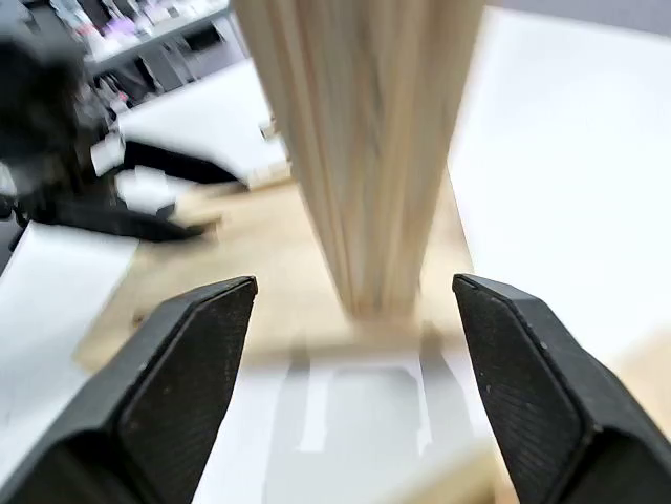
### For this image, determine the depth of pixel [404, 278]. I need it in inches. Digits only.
5.2

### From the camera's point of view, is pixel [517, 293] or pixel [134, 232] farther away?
pixel [134, 232]

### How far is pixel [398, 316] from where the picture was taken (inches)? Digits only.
6.2

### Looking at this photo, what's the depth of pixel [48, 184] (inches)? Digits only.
6.1

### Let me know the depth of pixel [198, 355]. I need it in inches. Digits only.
2.7

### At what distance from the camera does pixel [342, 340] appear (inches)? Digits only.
6.4

